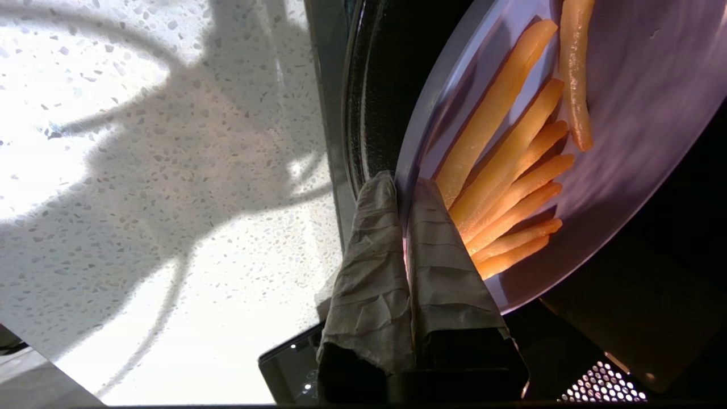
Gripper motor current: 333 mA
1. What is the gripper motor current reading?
333 mA
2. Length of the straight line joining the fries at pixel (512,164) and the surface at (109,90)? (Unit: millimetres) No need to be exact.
174 mm.
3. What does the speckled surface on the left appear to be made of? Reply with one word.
Stone
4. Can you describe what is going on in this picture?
A gripper with two tape-wrapped fingers is at the rim of a dish holding several fry-like sticks. To the left is a pale speckled surface in bright light with shadows across it, while the area around the dish on the right is very dark.
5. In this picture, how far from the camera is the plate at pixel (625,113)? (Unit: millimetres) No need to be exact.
201 mm.
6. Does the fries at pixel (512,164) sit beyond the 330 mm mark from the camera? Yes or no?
No.
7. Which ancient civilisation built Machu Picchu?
The Inca
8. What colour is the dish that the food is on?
Pale purple
